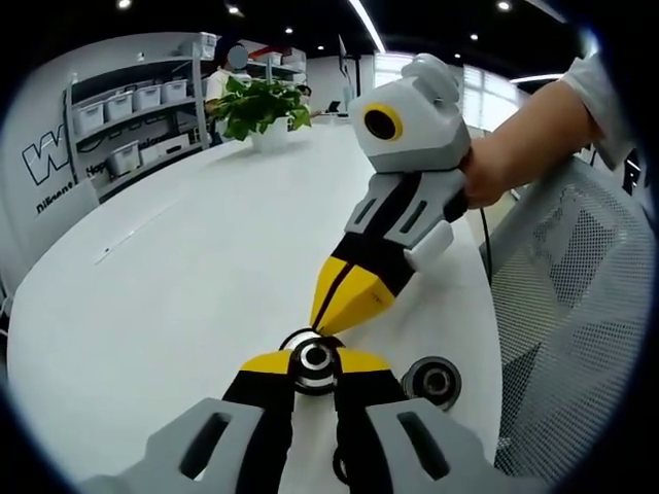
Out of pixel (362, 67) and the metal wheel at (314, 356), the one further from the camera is pixel (362, 67).
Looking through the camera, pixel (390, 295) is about 12 centimeters away.
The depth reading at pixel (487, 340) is 14 centimeters.
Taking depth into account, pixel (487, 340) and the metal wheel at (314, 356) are 15 centimeters apart.
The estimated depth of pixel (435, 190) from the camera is 12 centimeters.
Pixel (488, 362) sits 12 centimeters from the camera.
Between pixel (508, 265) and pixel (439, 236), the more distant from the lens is pixel (508, 265).
